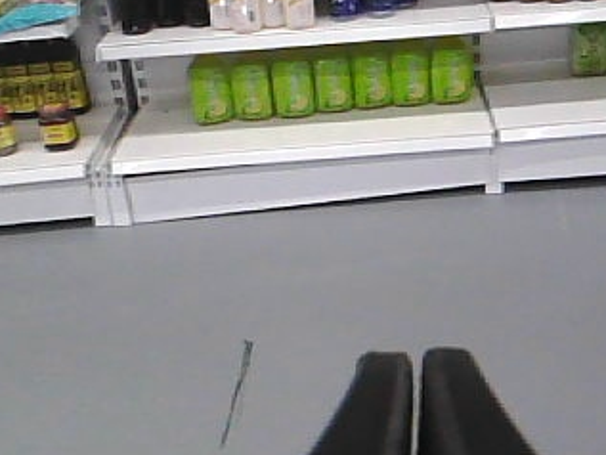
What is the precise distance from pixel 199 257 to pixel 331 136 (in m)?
0.426

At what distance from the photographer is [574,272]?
6.201 feet

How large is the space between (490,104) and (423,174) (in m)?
0.281

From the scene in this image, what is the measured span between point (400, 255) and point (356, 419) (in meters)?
1.949

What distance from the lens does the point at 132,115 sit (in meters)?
2.545

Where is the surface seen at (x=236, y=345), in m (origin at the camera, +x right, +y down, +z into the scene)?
(-0.125, 0.221, 1.820)

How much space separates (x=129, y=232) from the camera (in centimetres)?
228.5

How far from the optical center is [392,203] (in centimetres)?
225.6

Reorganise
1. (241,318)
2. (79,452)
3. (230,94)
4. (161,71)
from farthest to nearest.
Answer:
(161,71)
(230,94)
(241,318)
(79,452)

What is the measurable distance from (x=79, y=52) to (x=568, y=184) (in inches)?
50.79

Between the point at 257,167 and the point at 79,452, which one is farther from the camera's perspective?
the point at 257,167

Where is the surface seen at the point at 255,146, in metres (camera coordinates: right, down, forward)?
(-0.114, -0.192, 2.255)

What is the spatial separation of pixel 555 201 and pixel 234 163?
75.4 cm

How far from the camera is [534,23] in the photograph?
83.13 inches

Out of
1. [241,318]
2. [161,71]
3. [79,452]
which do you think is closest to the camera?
[79,452]

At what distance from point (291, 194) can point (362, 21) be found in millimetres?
439

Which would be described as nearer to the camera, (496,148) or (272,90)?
(496,148)

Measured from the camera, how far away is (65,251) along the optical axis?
7.333 ft

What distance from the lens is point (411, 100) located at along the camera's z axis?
235.2 cm

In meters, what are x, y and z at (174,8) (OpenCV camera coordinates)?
(-0.298, -0.513, 2.245)

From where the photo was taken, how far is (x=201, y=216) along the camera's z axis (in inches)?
90.51

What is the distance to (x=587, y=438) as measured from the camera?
1458mm
